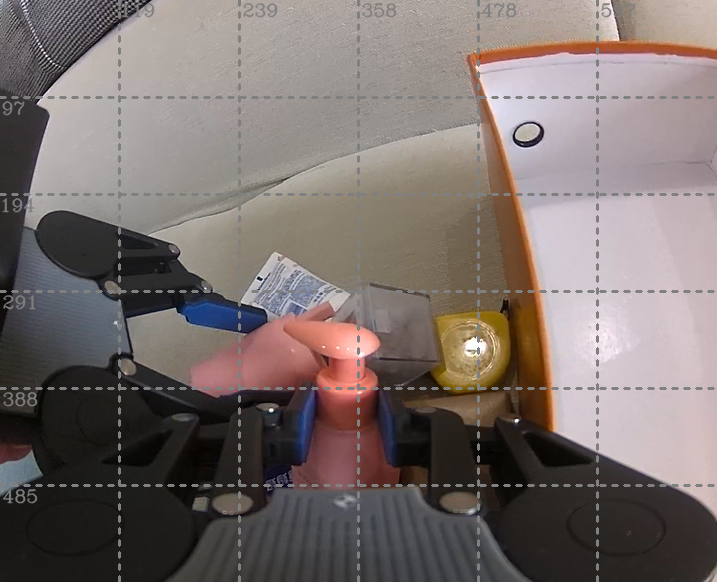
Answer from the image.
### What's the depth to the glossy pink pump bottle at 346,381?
12.5 centimeters

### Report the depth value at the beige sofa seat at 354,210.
38.1 centimeters

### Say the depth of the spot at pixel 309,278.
35.2 centimeters

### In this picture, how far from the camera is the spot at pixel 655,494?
4.8 centimeters

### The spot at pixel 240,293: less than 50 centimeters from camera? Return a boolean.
true

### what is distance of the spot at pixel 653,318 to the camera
21.5 centimeters

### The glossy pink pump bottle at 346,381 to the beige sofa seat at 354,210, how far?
27.8 centimeters

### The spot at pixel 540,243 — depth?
27.6 centimeters

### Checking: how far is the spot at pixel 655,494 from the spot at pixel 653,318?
22.7 centimeters

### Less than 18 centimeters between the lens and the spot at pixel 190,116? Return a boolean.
false

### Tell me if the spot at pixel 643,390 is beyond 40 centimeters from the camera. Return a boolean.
false

